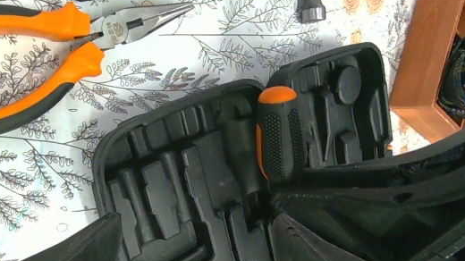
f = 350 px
If this photo were printed on thin paper, held up to a light and viewed from the back, on which side would the pliers located at [16, 25] be: left or right?
right
If the robot must leave behind whichever item appears nearer the bottom of the photo, which of the pliers located at [16, 25] or the orange-and-black screwdriver located at [278, 141] does it take?
the pliers
If a robot asked for the rightmost of the pliers located at [16, 25] and the orange-and-black screwdriver located at [278, 141] picked the pliers located at [16, 25], did it make a mistake?
yes
If a banner gradually covered the image from the bottom up, which of the pliers located at [16, 25] or the orange-and-black screwdriver located at [278, 141] would be hidden first?
the orange-and-black screwdriver
